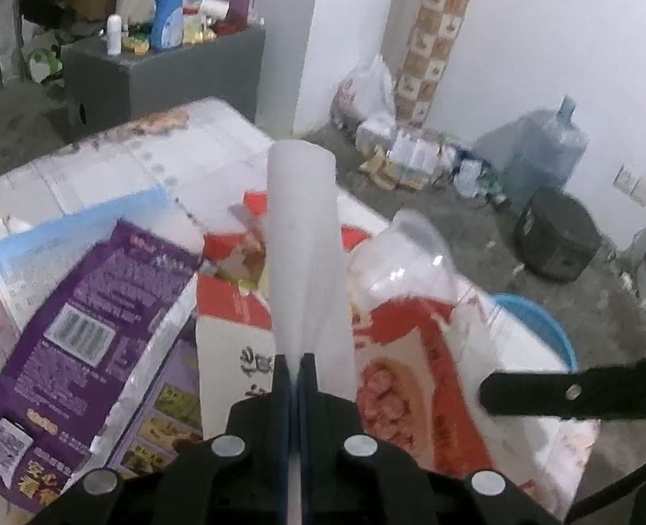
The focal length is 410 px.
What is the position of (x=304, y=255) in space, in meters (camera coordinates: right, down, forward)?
(-0.006, -0.002, 0.134)

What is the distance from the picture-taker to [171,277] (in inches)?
9.77

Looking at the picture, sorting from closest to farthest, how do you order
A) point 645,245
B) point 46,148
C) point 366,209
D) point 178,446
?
1. point 178,446
2. point 366,209
3. point 46,148
4. point 645,245

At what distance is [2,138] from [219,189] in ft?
4.977

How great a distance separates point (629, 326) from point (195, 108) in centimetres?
146.4

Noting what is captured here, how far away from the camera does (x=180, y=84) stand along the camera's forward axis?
0.989m

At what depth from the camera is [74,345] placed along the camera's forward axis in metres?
0.189

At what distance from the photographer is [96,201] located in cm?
33.4

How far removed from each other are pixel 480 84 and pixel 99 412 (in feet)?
5.658

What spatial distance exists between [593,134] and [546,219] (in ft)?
1.944

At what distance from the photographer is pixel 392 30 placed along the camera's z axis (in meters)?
1.546

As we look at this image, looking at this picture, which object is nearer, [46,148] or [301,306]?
[301,306]

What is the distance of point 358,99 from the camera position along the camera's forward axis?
4.914 ft

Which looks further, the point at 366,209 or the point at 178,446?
the point at 366,209

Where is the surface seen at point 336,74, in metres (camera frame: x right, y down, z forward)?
(0.063, -0.735, 1.485)

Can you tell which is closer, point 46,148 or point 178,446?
point 178,446

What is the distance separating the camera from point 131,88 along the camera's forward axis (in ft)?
2.794

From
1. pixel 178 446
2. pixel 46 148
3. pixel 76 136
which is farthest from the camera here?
pixel 46 148

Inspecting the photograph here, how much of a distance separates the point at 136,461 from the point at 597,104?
172.8 cm

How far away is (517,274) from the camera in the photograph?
3.868 ft

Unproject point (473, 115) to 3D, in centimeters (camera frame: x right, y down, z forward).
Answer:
(64.6, -62.3, 158.6)

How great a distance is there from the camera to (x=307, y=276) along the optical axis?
12.9 centimetres

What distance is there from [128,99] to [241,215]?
733 millimetres
